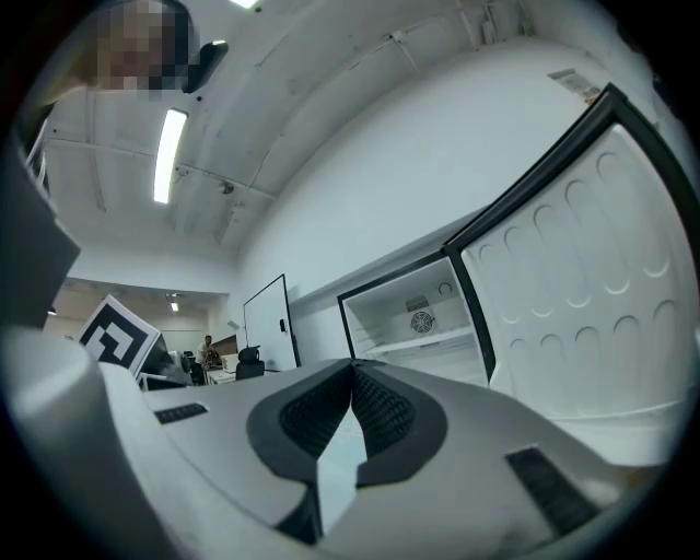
Operator: So how far away from us is the fridge at [416, 324] in this picture?
(A) 0.60 m
(B) 1.31 m
Robot: (A)
Operator: So how far away from us is pixel [490, 245] in this picture?
(A) 0.13 m
(B) 0.07 m
(C) 0.04 m
(D) 0.24 m
Robot: (D)
Operator: So how far away from us is pixel [220, 229] in this picture?
(A) 4.55 m
(B) 2.60 m
(C) 7.95 m
Robot: (B)
